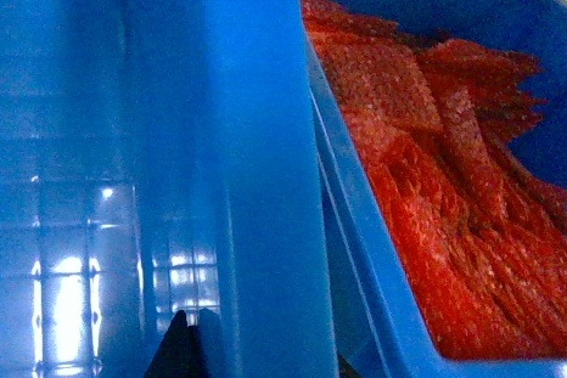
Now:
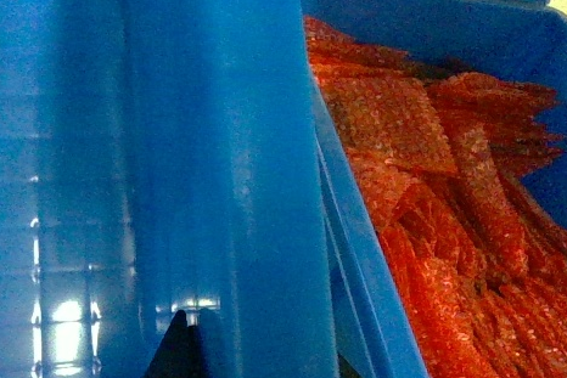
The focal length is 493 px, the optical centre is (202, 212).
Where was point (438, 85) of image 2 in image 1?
[427, 52]
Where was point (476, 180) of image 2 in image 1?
[460, 137]
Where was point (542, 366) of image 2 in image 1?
[515, 294]
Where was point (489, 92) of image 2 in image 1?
[475, 59]
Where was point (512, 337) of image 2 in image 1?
[490, 273]
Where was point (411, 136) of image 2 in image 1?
[400, 97]
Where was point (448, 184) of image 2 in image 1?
[434, 141]
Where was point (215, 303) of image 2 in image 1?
on the gripper
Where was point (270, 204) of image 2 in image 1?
moved
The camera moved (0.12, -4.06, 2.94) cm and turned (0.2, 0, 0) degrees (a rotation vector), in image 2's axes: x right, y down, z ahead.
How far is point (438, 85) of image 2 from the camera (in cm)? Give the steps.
Same point in image 1: (427, 52)
Lens distortion: small
Without the rotation = (427, 52) rotated by (-0.2, 0, 0) degrees = (427, 54)
Disparity in y = 54 - 85 = -31 px
Pixels from centre = 54 - 212 = -158 px
Depth = (focal length * move down - pixels from centre * move ahead) / disparity = (493 * (-4.06) - (-158) * 2.94) / (-31) = (-2001.58 - (-464.52)) / (-31) = -1537.06 / (-31) = 49.6 cm
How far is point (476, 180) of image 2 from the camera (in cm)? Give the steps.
Same point in image 1: (460, 137)
Lens distortion: small
Without the rotation = (460, 137) rotated by (-0.2, 0, 0) degrees = (460, 139)
Disparity in y = 139 - 180 = -41 px
Pixels from centre = 139 - 212 = -73 px
Depth = (focal length * move down - pixels from centre * move ahead) / disparity = (493 * (-4.06) - (-73) * 2.94) / (-41) = (-2001.58 - (-214.62)) / (-41) = -1786.96 / (-41) = 43.6 cm
